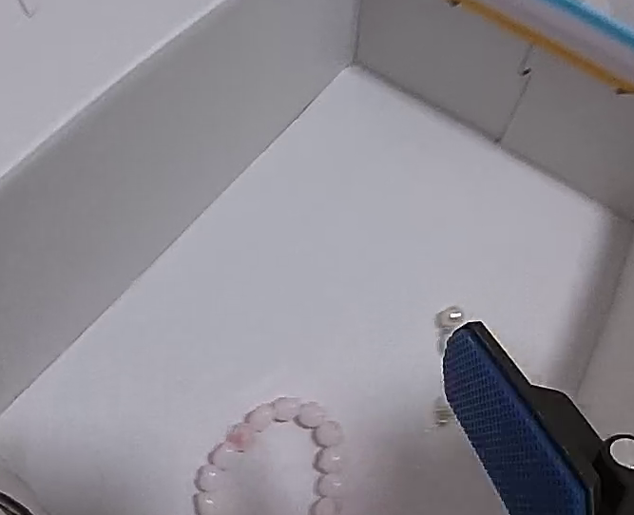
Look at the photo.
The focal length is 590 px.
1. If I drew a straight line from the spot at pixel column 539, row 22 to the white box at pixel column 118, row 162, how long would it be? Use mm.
228
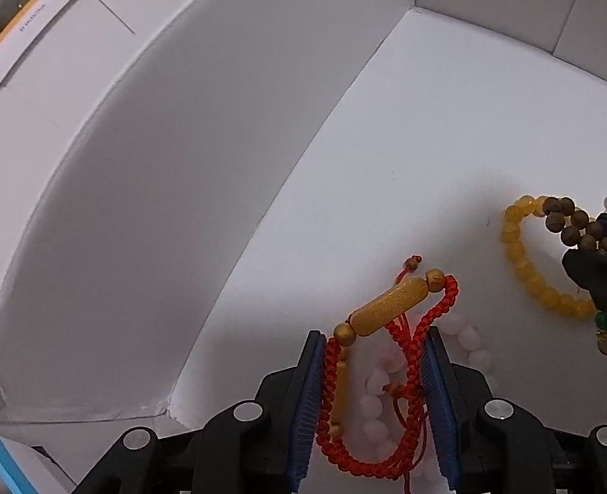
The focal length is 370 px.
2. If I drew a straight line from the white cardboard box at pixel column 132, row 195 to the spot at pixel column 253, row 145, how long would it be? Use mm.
67
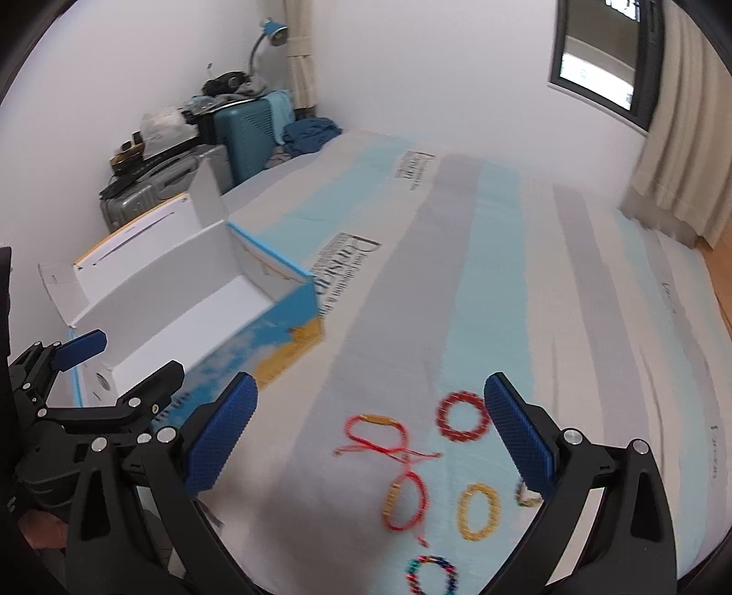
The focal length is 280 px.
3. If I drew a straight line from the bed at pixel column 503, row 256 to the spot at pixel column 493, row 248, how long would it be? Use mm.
31
